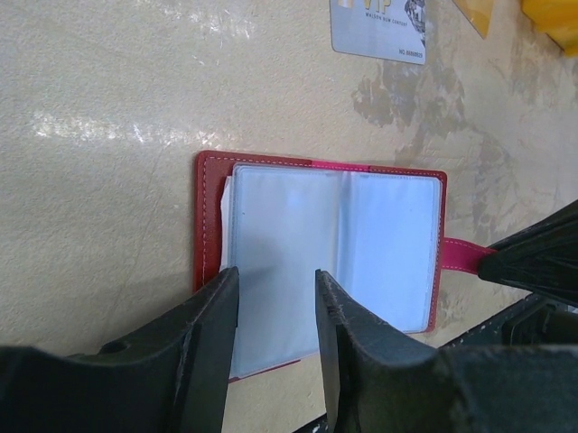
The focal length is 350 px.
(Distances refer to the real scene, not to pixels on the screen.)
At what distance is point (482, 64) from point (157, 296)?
11.59 inches

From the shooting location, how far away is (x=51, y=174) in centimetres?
11.2

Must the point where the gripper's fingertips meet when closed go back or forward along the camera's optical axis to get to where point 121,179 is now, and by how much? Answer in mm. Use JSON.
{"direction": "back", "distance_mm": 23}

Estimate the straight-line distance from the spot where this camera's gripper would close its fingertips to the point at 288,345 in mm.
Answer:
45

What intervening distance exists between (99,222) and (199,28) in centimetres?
8.3

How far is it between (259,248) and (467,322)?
0.248 meters

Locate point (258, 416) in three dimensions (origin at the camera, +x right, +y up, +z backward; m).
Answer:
(-0.018, -0.100, -0.177)

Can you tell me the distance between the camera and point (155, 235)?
5.31 inches

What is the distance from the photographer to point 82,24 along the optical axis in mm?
113

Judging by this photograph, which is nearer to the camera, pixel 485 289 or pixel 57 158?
pixel 57 158

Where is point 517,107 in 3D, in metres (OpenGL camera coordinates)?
(0.214, 0.107, -0.334)

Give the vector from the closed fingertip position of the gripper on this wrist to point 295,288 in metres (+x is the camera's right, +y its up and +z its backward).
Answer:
(0.009, -0.009, -0.024)

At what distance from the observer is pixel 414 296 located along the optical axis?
0.220 meters

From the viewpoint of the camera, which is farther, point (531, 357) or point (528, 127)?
point (528, 127)

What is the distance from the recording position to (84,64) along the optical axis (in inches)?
4.50

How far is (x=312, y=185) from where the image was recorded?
0.564 feet

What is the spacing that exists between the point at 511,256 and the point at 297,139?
0.139m

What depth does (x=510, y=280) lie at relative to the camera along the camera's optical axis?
206 millimetres

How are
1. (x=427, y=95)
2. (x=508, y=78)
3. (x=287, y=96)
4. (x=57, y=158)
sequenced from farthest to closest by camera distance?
1. (x=508, y=78)
2. (x=427, y=95)
3. (x=287, y=96)
4. (x=57, y=158)

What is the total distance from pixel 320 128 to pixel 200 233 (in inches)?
3.23

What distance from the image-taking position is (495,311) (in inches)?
14.05

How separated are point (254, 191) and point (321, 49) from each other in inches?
3.25

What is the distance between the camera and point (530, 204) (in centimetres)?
38.3

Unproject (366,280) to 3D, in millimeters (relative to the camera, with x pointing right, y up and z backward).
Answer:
(40, -34, -199)

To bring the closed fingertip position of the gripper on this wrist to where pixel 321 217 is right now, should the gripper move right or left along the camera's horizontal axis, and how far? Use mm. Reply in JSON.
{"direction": "right", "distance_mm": 22}

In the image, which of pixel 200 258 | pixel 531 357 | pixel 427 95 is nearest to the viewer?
pixel 531 357

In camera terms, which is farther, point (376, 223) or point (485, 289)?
point (485, 289)
